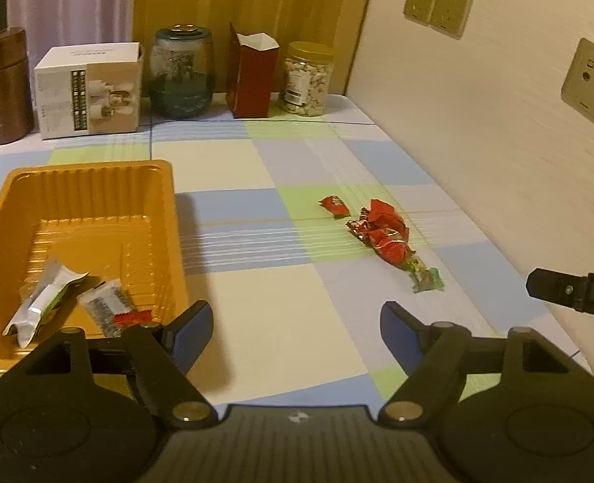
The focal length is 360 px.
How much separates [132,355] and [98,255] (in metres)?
0.338

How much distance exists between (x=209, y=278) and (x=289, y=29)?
0.589 meters

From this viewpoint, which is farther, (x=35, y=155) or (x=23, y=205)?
(x=35, y=155)

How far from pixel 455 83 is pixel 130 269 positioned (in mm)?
561

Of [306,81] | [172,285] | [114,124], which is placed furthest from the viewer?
[306,81]

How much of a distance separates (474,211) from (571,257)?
0.632 ft

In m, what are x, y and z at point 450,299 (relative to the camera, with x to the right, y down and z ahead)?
(0.185, 0.072, 0.408)

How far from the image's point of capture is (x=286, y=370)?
31.3 centimetres

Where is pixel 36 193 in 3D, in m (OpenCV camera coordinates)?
(-0.320, -0.054, 0.358)

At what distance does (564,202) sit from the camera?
15.01 inches

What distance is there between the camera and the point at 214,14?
1.999ft

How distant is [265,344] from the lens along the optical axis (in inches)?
13.00

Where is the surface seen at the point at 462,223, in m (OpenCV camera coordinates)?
(0.260, -0.025, 0.529)

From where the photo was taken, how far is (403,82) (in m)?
0.650

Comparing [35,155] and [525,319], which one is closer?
[525,319]

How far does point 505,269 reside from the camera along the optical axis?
0.464 metres

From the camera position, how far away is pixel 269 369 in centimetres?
31.1

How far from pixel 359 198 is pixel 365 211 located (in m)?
0.055

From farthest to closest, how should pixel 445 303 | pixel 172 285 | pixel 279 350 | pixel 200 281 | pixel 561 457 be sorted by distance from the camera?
pixel 445 303 > pixel 200 281 > pixel 279 350 > pixel 172 285 > pixel 561 457

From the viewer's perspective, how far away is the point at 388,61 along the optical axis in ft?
2.239

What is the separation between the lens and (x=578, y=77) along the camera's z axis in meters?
0.315

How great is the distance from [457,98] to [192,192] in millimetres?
451

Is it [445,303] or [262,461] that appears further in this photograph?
[445,303]
